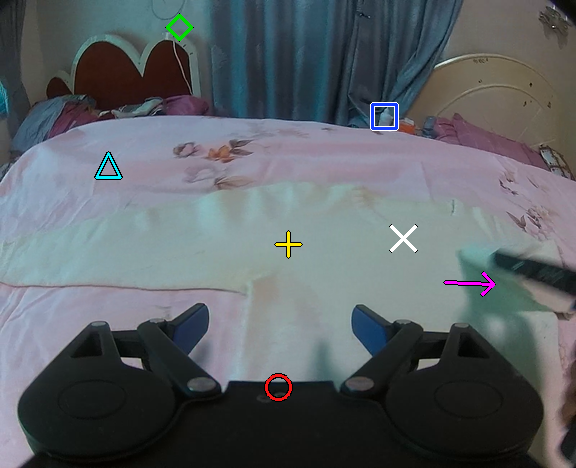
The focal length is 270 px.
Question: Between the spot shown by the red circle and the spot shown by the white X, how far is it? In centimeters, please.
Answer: Approximately 26.6 centimeters

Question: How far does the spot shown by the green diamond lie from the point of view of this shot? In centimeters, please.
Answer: Approximately 108.1 centimeters

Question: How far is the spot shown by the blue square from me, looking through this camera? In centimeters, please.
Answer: Approximately 125.2 centimeters

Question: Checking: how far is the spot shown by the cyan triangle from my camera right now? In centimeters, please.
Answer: Approximately 36.0 centimeters

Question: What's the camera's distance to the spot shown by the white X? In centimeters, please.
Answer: Approximately 28.4 centimeters

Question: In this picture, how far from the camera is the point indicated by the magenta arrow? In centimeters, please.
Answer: Approximately 23.7 centimeters

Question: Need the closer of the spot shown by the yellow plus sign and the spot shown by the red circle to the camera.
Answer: The spot shown by the red circle

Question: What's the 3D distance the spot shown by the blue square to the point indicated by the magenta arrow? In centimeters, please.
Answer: Approximately 129.0 centimeters

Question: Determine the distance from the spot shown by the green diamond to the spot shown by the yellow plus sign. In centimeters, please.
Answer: Approximately 160.9 centimeters

